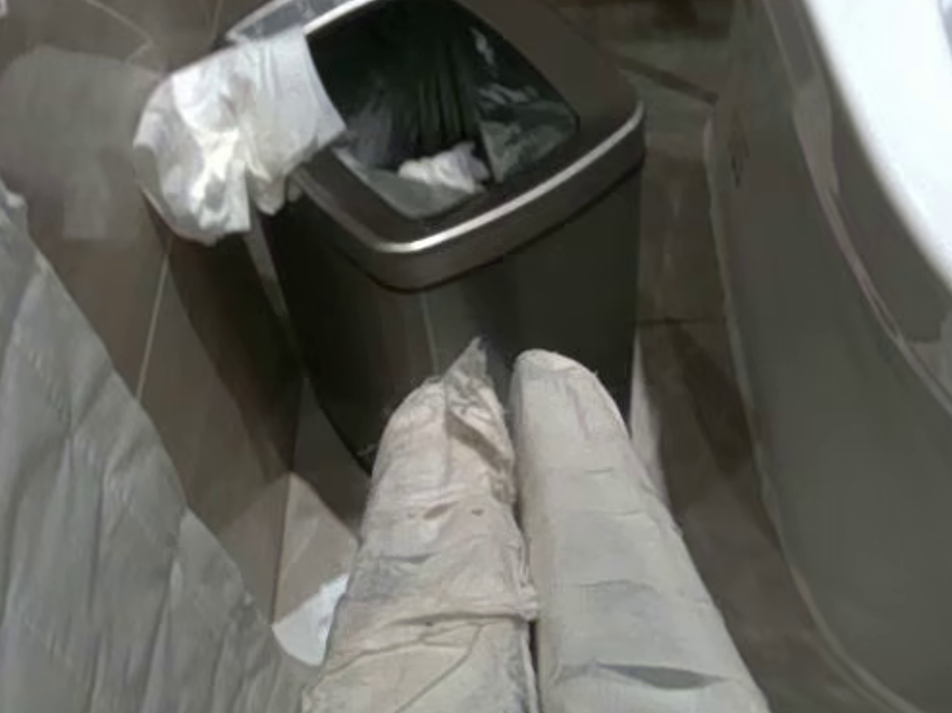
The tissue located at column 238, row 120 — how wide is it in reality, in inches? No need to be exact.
4in.
